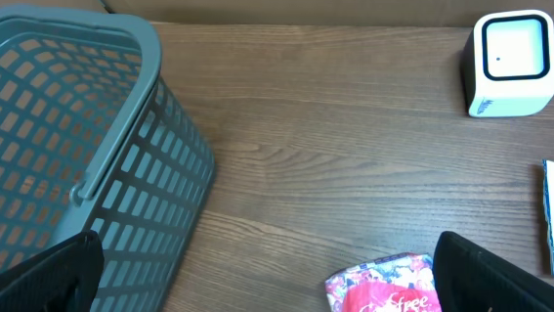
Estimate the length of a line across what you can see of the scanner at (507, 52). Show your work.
Real span ≈ 14.2 cm
Endpoints: (504, 12), (512, 116)
Apparent span = √((512 - 504)² + (116 - 12)²) = 104 px
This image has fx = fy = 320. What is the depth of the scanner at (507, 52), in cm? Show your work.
Distance = focal length × real span / apparent span = 320 × 14.2 / 104 = 43.7 cm
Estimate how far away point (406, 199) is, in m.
0.443
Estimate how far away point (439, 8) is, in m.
0.513
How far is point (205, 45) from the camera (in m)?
0.657
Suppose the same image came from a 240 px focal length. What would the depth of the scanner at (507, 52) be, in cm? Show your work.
Distance = focal length × real span / apparent span = 240 × 14.2 / 104 = 32.8 cm
